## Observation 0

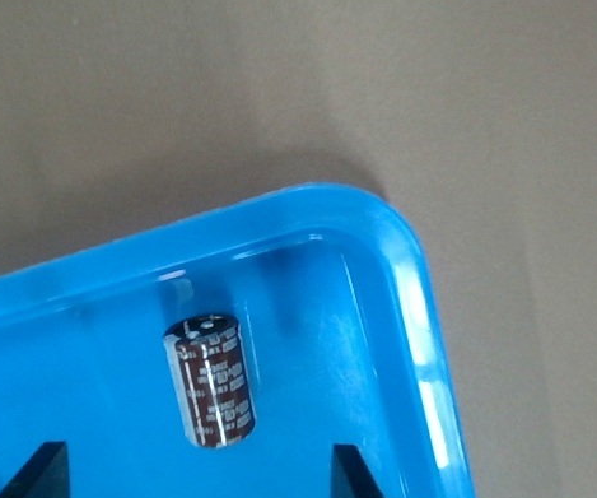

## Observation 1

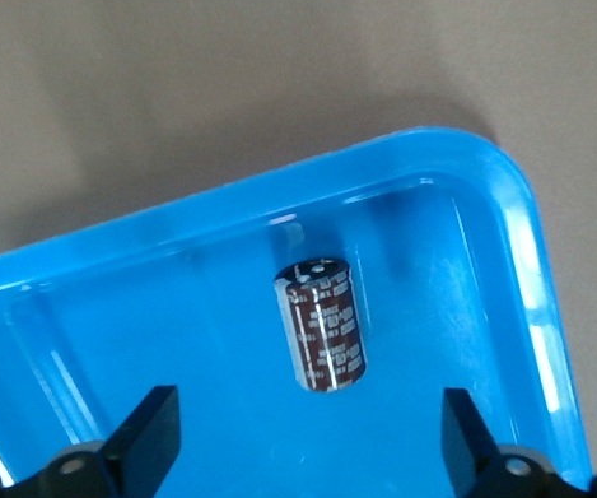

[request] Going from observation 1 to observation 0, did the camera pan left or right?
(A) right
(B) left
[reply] (A)
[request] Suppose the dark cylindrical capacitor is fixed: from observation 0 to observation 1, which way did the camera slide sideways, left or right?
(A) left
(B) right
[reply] (A)
